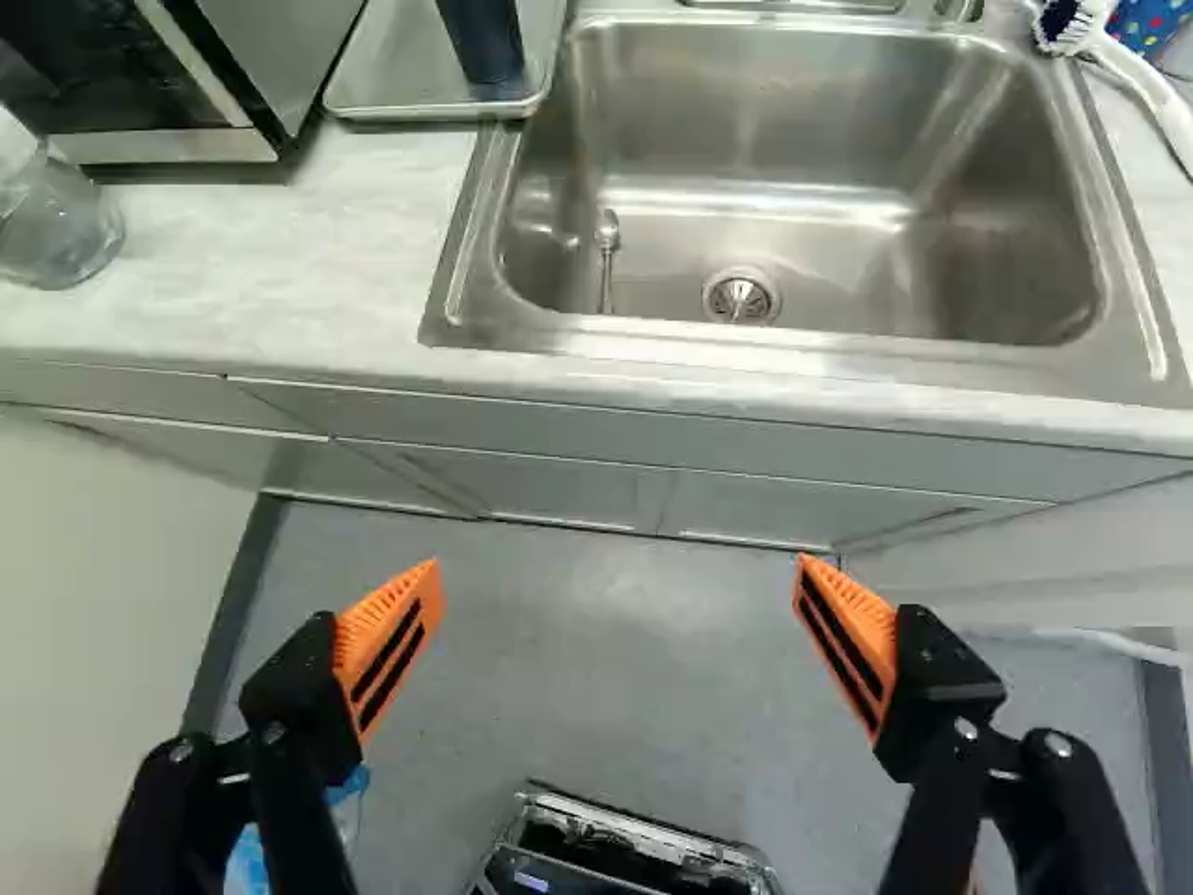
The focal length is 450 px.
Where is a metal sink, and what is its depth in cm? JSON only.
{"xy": [934, 206], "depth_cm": 62.1}
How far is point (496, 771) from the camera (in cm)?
103.5
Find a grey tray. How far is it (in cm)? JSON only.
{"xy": [394, 69], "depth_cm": 48.4}
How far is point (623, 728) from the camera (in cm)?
105.5
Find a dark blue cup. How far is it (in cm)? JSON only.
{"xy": [487, 41], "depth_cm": 44.2}
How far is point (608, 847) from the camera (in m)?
0.911
